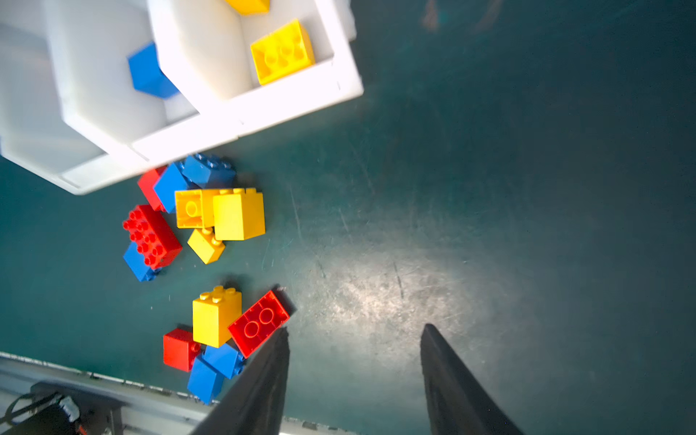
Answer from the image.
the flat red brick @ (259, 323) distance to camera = 23.5 cm
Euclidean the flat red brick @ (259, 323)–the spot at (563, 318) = 25.0 cm
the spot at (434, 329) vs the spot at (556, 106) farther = the spot at (556, 106)
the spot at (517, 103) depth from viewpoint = 17.7 cm
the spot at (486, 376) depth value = 19.3 cm
